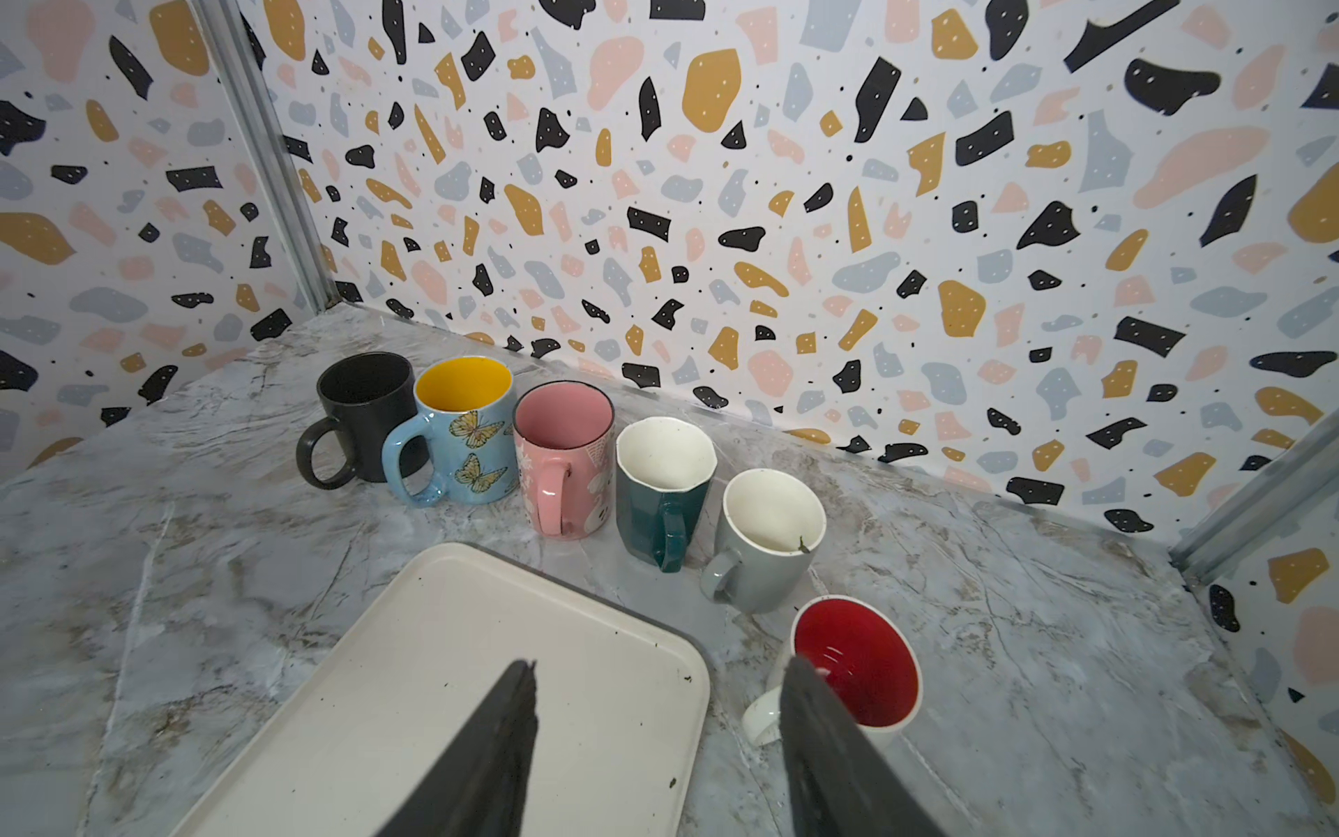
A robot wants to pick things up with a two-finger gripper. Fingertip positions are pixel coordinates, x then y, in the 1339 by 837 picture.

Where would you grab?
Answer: [[742, 697], [773, 758]]

